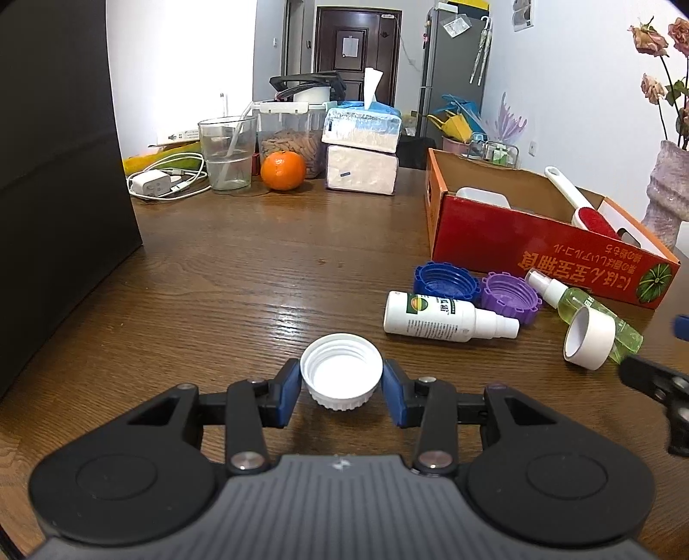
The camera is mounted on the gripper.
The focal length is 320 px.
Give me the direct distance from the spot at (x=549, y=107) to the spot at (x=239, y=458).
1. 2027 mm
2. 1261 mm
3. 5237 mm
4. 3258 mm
1
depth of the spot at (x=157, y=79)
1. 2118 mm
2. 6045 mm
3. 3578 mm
1
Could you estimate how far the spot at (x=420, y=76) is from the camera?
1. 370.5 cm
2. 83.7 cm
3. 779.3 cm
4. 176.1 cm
1
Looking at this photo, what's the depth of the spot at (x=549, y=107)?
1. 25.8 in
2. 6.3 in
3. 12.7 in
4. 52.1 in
4
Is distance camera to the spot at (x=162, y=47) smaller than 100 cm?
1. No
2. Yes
1
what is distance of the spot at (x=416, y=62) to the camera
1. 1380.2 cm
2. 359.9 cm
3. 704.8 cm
2
